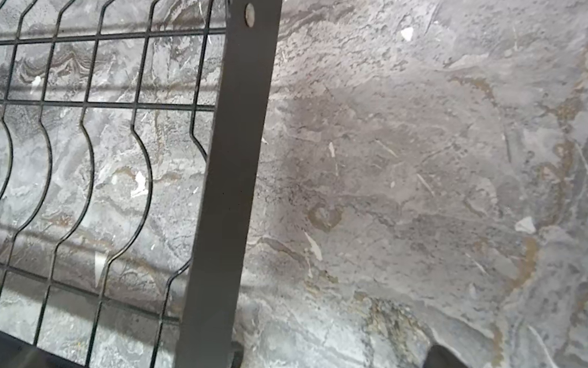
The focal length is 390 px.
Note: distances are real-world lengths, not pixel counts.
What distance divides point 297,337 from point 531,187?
0.109 m

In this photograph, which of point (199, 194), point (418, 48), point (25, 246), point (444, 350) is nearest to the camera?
point (444, 350)

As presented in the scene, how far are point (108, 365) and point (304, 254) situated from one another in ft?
0.402

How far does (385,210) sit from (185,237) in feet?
0.324

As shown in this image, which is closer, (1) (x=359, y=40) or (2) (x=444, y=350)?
(2) (x=444, y=350)

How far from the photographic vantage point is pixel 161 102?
0.209 m

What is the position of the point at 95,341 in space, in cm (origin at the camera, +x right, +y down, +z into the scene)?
(-11.0, 8.1, 20.6)

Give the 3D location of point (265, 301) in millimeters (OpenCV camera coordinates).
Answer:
(-15, 50, 184)

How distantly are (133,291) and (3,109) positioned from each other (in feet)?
0.531

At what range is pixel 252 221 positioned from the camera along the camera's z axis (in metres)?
0.189

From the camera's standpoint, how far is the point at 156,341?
17.9 centimetres

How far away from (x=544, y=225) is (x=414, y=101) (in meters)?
0.063

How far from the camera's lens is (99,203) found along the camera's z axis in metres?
0.214

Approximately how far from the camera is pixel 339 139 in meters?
0.182

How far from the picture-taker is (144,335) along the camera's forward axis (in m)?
0.199

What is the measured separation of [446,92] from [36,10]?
0.881 ft

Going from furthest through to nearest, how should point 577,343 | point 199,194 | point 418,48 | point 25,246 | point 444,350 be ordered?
point 25,246 > point 199,194 > point 418,48 > point 577,343 > point 444,350

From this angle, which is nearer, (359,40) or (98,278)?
(359,40)

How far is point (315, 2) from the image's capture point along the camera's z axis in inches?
7.52

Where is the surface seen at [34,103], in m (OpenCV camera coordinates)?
(-0.162, -0.046, 0.216)

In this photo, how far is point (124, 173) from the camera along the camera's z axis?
0.693 ft

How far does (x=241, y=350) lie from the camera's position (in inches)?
7.23

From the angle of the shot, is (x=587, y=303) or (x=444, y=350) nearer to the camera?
(x=444, y=350)
